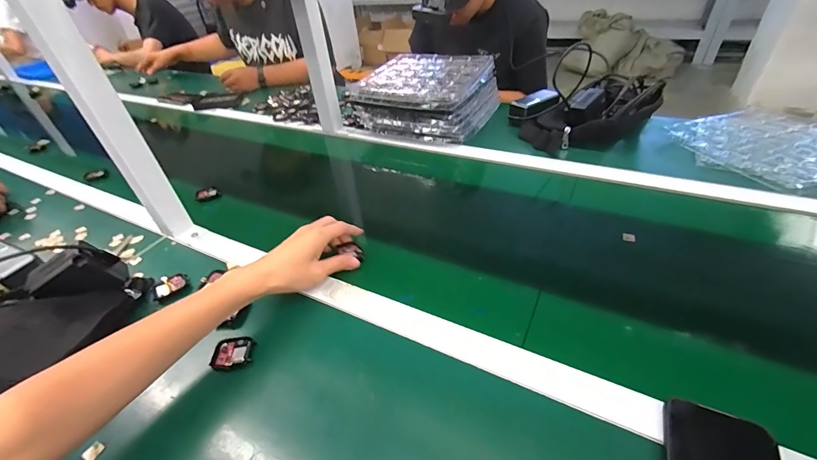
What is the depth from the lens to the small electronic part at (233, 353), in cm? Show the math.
Edge pixels: (209, 365), (256, 343)
True span across the line of sight ≈ 6.1 cm
Span in pixels = sqrt((256 - 209)^2 + (365 - 343)^2) = 52 px
Focal length ≈ 360 px
Distance = focal length * true span / span in pixels = 360 * 6.1 / 52 = 42.2 cm
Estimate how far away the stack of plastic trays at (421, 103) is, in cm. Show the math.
Edge pixels: (345, 94), (498, 97)
True span across the line of sight ≈ 38.6 cm
Span in pixels = sqrt((498 - 345)^2 + (97 - 94)^2) = 153 px
Distance = focal length * true span / span in pixels = 360 * 38.6 / 153 = 90.8 cm
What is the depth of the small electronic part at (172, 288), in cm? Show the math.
Edge pixels: (152, 295), (186, 276)
True span across the line of sight ≈ 5.6 cm
Span in pixels = sqrt((186 - 152)^2 + (295 - 276)^2) = 39 px
Distance = focal length * true span / span in pixels = 360 * 5.6 / 39 = 51.7 cm
